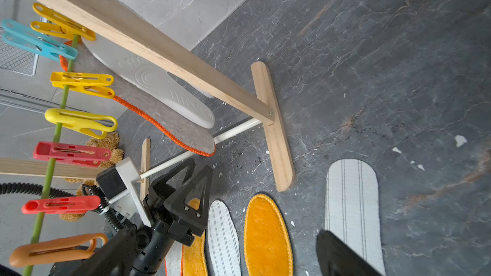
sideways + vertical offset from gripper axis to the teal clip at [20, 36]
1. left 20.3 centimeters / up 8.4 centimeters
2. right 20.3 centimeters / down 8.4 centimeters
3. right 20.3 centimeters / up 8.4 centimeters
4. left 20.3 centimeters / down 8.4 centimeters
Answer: 1
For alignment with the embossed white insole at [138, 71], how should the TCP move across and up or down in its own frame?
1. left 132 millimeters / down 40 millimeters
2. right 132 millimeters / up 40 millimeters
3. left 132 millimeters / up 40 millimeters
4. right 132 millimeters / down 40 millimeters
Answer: 3
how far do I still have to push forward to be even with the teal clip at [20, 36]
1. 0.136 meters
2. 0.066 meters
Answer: 1
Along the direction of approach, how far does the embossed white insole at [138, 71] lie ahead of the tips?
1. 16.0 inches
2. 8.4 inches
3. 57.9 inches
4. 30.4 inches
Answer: 2
